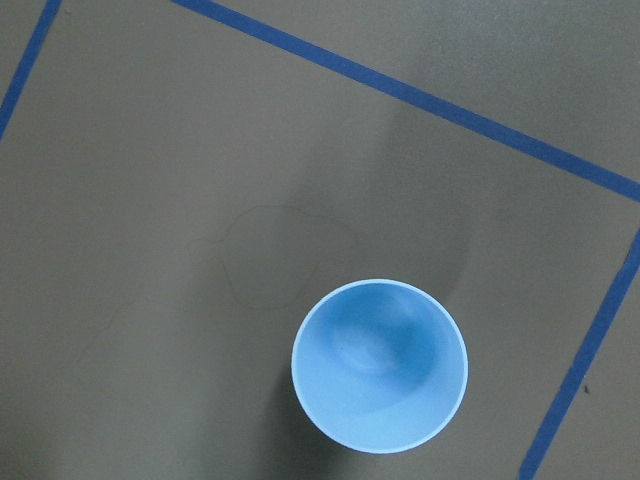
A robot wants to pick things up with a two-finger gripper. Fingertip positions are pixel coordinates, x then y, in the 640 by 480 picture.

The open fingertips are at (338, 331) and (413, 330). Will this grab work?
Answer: No

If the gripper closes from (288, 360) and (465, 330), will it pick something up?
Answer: Yes

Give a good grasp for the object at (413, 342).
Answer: [[287, 356], [468, 342]]

